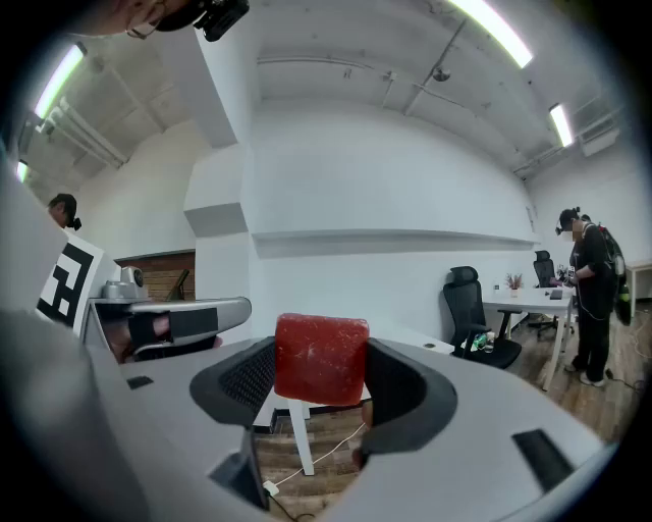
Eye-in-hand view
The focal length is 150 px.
Between point [358, 147] and point [457, 239], which is nearer the lens?
a. point [358, 147]
b. point [457, 239]
=> a
Order point [322, 377] and point [432, 193] by distance to the camera: which is closest?
a. point [322, 377]
b. point [432, 193]
=> a
what's the real distance point [322, 377] to point [432, 193]
a. 1.62 meters
b. 3.48 meters
=> a
How far off is point [327, 141] from whoever took this picture?
a. 2.06 meters
b. 1.11 meters
=> b
What distance separates point [428, 280] from the camera?
a. 2.54 meters
b. 1.22 meters
c. 0.28 meters
d. 0.58 meters
=> b
From where this photo was taken, how far away is point [284, 191]?
a. 0.29 meters
b. 0.54 meters
c. 1.01 meters
d. 0.16 meters
=> c
How far are point [457, 239] and point [428, 280] from each other?
a. 0.65 meters
b. 1.00 meters
=> a
Find the real distance, not the image one, between point [327, 141] and point [358, 147].
a. 0.58 meters
b. 0.27 meters
=> b
